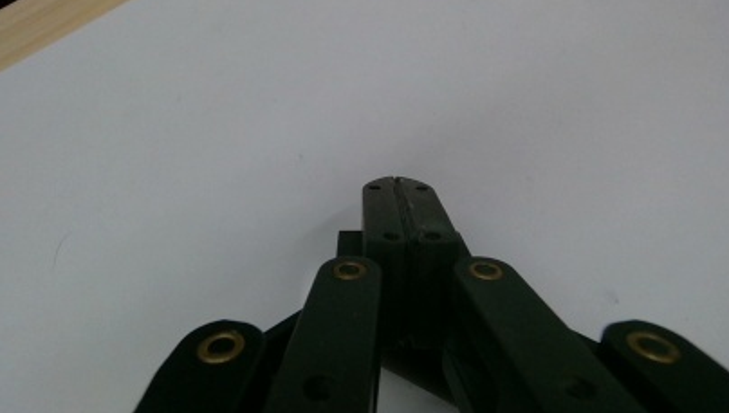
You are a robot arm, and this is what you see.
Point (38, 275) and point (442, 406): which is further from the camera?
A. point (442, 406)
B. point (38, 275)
B

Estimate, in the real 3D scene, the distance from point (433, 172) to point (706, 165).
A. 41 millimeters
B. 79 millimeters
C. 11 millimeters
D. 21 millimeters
B

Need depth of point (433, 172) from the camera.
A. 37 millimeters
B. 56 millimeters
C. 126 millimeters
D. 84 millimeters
C

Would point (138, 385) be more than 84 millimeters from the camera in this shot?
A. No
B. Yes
B

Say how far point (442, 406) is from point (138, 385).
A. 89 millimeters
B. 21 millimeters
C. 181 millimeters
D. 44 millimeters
A

